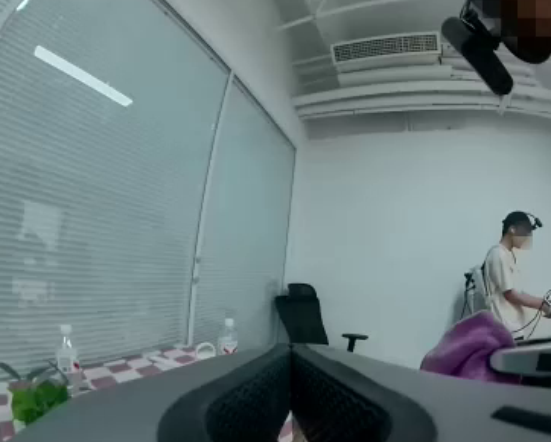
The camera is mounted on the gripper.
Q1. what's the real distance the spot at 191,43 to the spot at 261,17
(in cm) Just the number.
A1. 105

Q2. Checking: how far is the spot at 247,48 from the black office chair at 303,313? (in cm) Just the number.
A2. 223

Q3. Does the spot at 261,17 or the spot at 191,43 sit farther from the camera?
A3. spot at 261,17

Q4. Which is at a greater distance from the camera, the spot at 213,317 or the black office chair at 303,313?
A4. black office chair at 303,313

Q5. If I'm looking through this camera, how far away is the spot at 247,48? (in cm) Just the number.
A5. 153

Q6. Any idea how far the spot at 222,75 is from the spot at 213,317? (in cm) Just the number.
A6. 150

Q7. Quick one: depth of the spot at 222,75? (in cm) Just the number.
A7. 133

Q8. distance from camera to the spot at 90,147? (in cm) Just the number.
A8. 71

